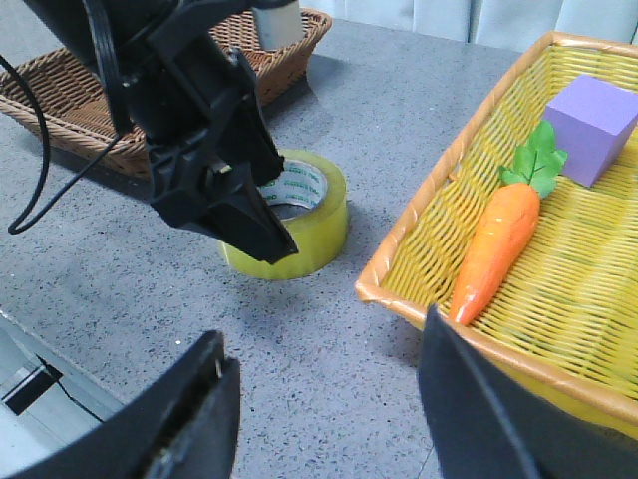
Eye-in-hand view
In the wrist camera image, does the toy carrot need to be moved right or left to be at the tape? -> left
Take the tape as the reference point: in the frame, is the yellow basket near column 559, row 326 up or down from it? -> down
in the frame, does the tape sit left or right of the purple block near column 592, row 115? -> left
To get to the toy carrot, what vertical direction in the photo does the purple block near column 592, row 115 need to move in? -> down
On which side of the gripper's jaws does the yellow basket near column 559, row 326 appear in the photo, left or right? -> right
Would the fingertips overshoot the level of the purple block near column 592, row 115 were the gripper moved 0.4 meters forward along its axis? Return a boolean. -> true
